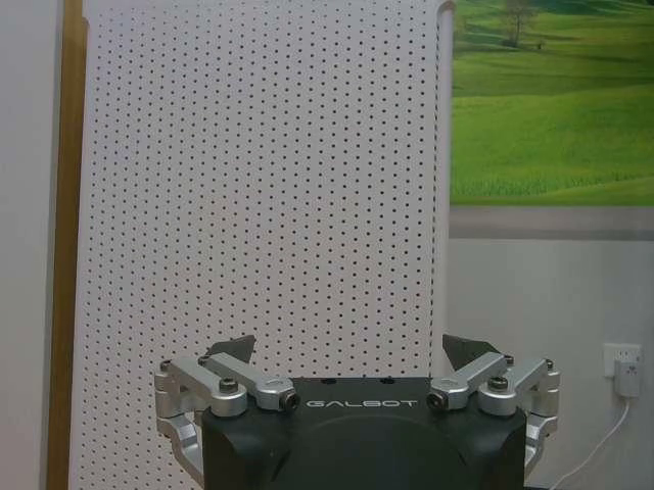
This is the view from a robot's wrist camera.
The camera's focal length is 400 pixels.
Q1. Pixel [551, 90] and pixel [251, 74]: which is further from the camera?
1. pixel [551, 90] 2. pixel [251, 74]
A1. 1.

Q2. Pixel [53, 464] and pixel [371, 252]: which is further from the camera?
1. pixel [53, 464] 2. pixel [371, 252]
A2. 1.

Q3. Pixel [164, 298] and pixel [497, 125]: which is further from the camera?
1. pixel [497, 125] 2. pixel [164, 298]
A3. 1.

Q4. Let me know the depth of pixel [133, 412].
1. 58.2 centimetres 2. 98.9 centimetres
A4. 1.

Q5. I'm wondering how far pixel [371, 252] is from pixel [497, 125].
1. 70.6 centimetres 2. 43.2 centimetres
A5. 1.

